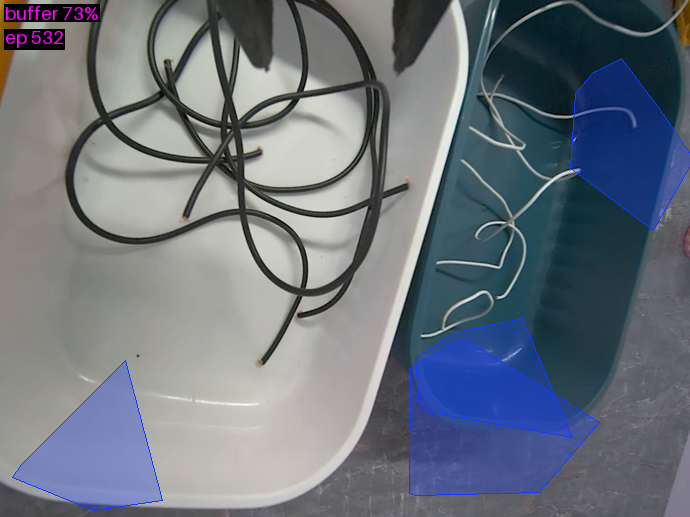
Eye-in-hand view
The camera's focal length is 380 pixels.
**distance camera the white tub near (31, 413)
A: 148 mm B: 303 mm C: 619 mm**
A

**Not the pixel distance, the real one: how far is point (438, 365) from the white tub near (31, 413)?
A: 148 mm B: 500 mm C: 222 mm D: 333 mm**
C

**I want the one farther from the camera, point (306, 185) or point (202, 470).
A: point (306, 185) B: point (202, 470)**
A

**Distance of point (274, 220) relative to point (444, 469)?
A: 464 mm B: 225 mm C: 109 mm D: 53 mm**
B

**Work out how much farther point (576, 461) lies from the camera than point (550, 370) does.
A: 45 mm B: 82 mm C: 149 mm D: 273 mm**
B

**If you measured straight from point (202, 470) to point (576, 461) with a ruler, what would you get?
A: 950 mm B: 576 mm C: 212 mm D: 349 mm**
D

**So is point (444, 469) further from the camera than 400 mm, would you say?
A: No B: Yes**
A

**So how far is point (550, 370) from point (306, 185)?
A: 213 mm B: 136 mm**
A

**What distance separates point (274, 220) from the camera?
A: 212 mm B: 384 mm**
A

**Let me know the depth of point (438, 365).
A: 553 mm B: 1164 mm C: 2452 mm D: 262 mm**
D

